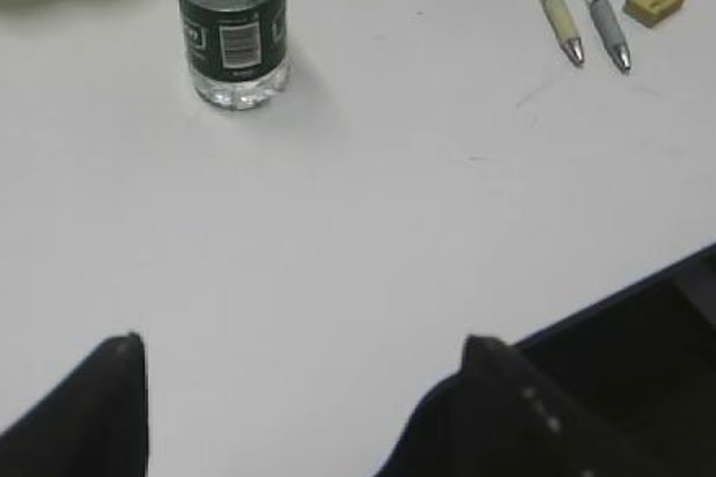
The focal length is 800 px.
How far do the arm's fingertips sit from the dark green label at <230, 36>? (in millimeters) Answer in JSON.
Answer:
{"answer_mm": 310}
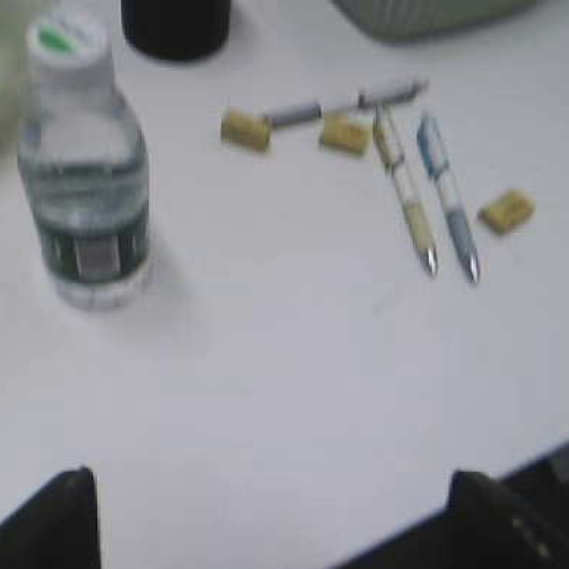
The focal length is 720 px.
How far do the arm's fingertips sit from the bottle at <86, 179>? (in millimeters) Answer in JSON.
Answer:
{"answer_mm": 230}
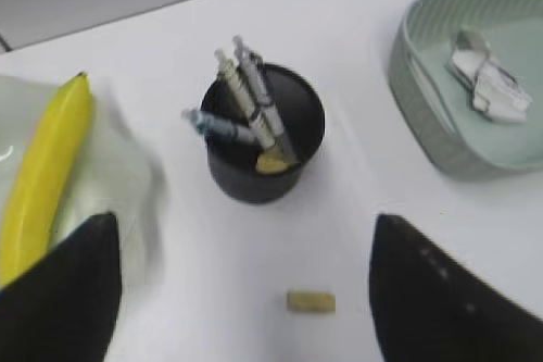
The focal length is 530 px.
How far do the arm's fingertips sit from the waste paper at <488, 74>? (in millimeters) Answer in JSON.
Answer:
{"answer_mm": 389}
